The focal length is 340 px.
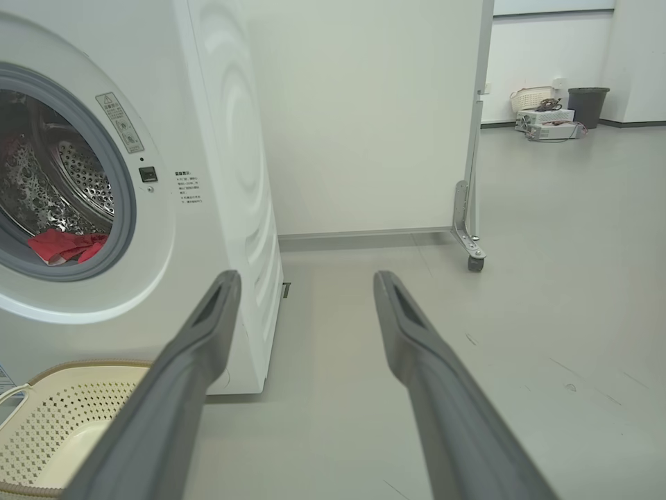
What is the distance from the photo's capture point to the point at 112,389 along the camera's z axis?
60.7 centimetres

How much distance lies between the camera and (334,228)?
1.213 metres

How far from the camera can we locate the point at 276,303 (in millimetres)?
911

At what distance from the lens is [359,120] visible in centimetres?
105.2

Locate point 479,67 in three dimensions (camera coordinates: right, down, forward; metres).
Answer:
(0.396, -0.495, 1.006)

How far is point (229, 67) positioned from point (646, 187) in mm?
1976

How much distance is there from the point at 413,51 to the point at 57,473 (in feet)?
4.100

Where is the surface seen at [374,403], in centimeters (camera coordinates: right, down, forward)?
(8.4, 30.8, 68.0)

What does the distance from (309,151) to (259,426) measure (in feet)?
2.594

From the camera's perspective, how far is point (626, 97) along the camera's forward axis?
9.014 ft

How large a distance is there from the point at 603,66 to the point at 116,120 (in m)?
3.605

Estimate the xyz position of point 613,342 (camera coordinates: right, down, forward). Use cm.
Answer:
(64.2, 21.1, 82.3)

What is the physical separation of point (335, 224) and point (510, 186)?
3.613 ft

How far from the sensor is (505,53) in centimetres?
286.9

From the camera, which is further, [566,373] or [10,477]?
[566,373]

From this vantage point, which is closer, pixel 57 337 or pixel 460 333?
pixel 57 337

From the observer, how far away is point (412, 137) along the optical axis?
108.9 centimetres

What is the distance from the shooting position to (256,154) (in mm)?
807

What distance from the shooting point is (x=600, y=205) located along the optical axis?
1.544 m

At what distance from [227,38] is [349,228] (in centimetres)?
72.6

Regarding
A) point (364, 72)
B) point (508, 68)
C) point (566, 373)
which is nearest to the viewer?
point (566, 373)

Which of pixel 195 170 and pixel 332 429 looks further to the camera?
pixel 332 429

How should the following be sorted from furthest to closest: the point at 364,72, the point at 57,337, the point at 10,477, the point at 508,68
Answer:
the point at 508,68 → the point at 364,72 → the point at 57,337 → the point at 10,477
